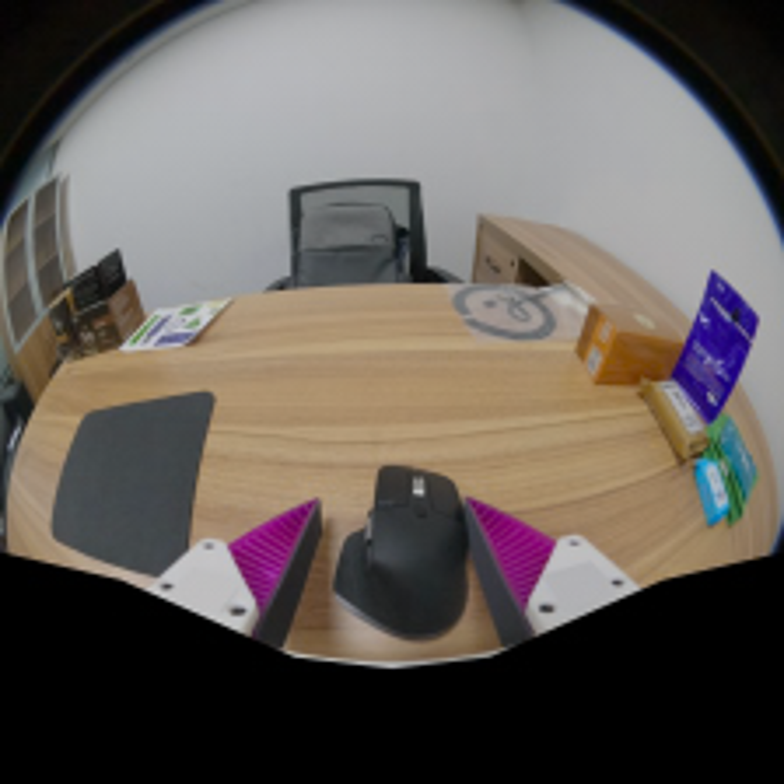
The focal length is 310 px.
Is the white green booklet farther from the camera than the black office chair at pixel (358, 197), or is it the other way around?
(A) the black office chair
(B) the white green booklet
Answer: A
